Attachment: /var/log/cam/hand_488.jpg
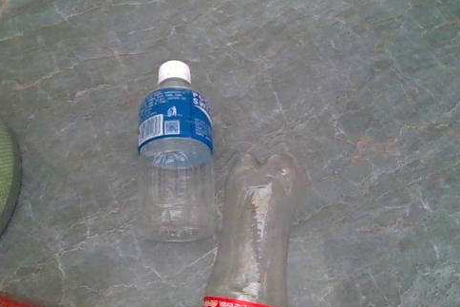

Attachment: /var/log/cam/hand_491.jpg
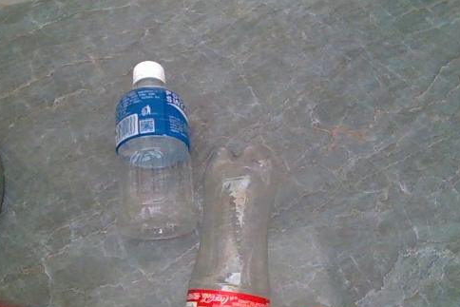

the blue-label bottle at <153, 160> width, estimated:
0.062 meters
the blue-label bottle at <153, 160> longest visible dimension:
0.164 meters
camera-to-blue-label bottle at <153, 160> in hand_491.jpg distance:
0.291 meters
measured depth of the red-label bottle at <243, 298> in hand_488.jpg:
0.251 meters
